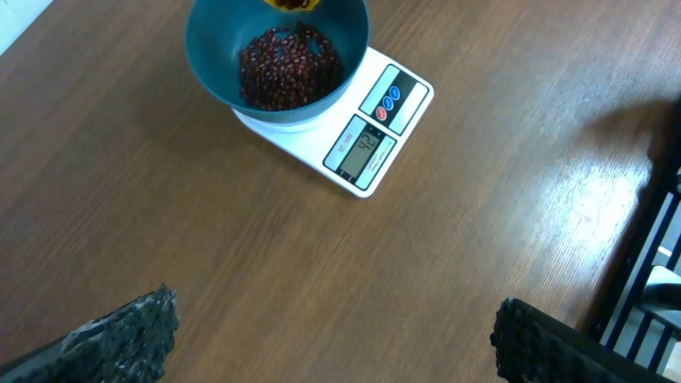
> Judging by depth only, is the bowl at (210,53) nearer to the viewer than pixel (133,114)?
yes
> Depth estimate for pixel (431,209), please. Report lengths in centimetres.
Roughly 38cm from the viewpoint.
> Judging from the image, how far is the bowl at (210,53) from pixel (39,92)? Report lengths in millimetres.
Approximately 254mm.
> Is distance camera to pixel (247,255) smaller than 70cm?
yes
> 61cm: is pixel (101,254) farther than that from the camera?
no
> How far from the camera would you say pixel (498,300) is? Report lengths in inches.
14in, roughly.
